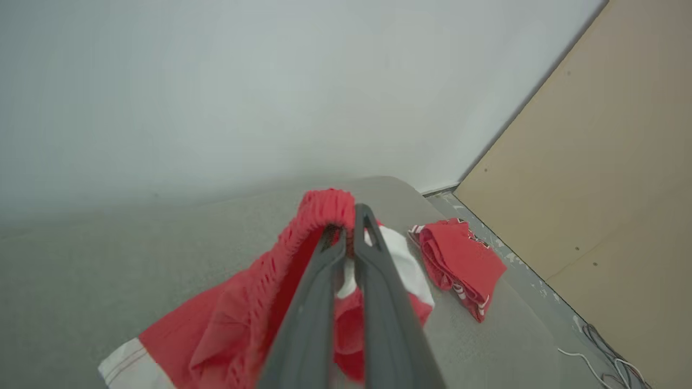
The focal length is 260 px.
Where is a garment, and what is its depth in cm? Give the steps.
Location: (465, 266)
Opposite edges: (423, 225), (491, 295)
Span in the image = √((491 - 423)² + (295 - 225)²) = 98 px
Real span ≈ 15.9 cm
Depth = focal length × real span / span in the image = 260 × 15.9 / 98 = 42.2 cm
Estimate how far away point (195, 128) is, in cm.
40.4
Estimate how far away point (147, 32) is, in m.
0.297
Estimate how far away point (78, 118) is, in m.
0.306
